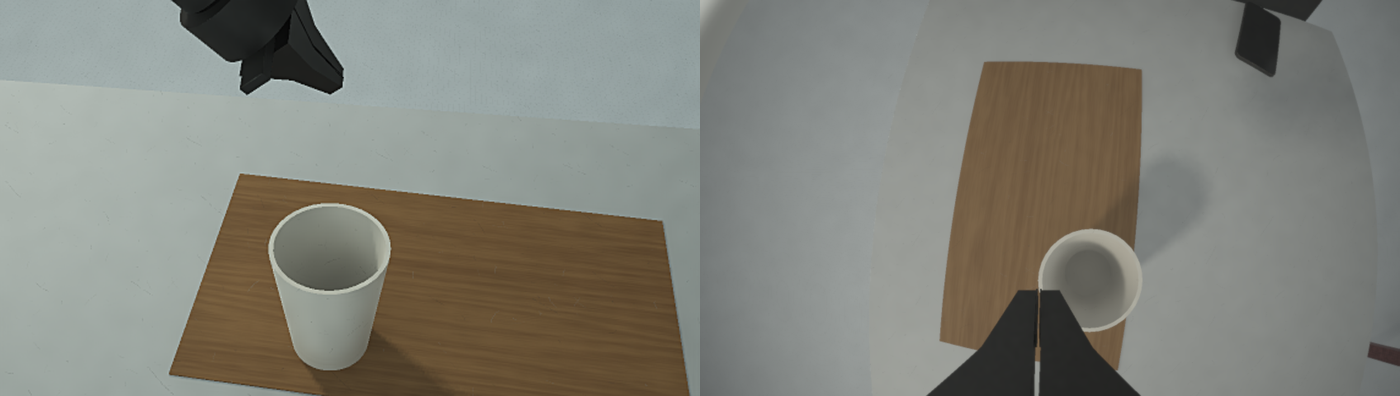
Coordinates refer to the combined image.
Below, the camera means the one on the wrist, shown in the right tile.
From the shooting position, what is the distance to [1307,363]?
271mm

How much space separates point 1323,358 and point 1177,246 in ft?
0.97

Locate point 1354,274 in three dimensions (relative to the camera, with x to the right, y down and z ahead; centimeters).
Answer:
(43.7, 11.0, 28.2)

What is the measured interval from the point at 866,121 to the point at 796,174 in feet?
1.99

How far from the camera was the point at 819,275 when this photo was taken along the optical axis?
1.28 metres

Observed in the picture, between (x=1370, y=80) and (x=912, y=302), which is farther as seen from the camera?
(x=1370, y=80)

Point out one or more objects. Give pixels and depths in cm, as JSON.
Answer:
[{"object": "cup", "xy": [1093, 277], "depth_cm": 32.1}, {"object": "phone", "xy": [1259, 39], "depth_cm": 34.9}]

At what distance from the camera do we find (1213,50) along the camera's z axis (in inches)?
14.22

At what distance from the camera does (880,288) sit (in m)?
0.35

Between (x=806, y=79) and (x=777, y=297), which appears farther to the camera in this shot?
(x=806, y=79)

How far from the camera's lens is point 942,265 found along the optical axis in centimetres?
34.5

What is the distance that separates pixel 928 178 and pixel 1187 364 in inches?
15.12

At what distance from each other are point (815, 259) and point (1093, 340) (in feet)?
5.38

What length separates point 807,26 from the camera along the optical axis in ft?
5.51

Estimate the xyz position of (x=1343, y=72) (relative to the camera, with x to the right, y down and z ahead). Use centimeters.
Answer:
(51.4, -21.8, 33.4)

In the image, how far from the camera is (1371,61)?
1.17 metres

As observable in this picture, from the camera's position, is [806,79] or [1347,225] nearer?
[1347,225]

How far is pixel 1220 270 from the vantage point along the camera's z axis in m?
0.31
